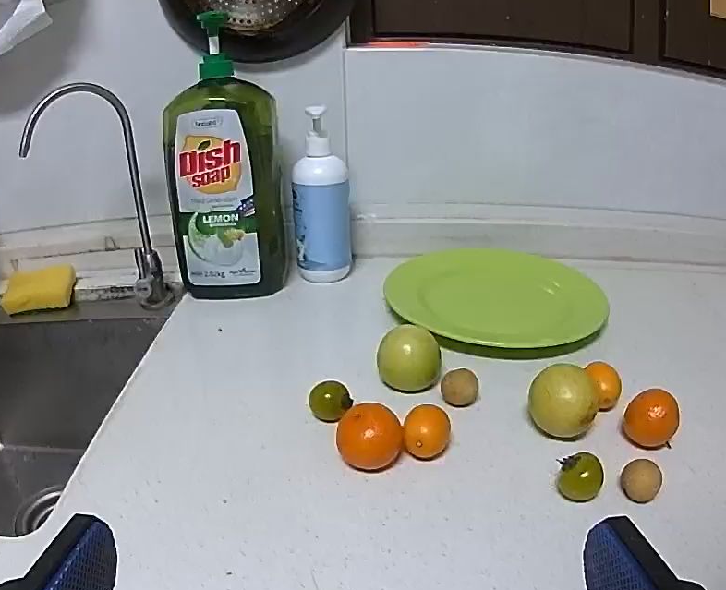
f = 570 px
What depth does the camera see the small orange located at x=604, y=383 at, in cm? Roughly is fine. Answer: Somewhere near 39 centimeters.
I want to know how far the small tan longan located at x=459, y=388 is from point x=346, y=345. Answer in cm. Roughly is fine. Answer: Around 13 centimeters, point to point.
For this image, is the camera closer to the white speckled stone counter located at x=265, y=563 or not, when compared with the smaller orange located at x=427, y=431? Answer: yes
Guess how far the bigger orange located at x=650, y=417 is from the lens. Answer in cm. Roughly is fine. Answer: About 34 centimeters.
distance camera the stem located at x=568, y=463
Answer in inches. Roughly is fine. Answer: I'd say 12 inches.
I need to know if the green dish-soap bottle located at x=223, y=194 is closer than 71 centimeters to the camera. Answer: yes
